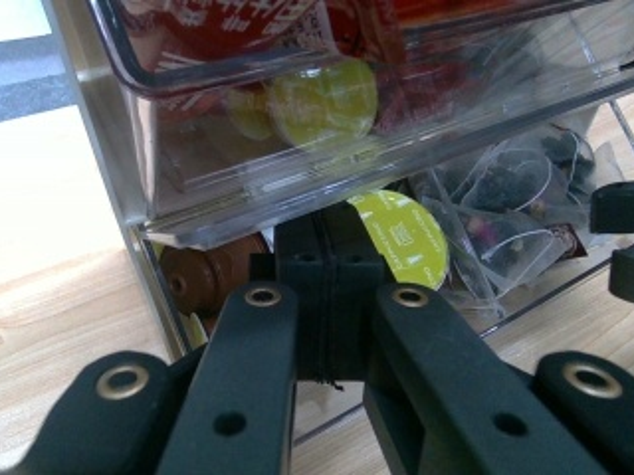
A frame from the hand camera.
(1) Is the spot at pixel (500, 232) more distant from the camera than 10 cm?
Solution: Yes
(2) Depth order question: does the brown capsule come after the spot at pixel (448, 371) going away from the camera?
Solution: Yes
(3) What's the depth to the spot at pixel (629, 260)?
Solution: 16.9 cm
